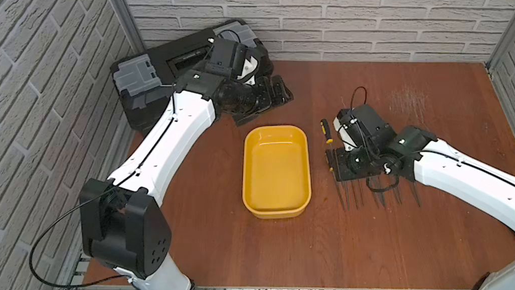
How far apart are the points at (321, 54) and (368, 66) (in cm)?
16.6
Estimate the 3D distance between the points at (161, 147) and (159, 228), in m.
0.105
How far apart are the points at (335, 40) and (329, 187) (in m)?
0.498
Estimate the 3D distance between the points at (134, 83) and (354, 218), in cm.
65.3
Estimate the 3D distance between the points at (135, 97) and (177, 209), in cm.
29.8
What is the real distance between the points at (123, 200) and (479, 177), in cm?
48.4
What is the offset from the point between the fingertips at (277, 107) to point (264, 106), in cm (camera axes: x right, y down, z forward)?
-1.9, -0.4, -10.5
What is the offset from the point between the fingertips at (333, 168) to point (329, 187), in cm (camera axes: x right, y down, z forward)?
-0.1, 7.1, 11.3
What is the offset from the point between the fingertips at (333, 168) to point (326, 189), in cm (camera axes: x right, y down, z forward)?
-0.9, 7.6, 11.1
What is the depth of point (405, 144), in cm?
59.1
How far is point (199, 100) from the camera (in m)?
0.563
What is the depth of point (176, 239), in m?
0.867
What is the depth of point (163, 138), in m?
0.508
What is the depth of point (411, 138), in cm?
60.0
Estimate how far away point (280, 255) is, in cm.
84.1
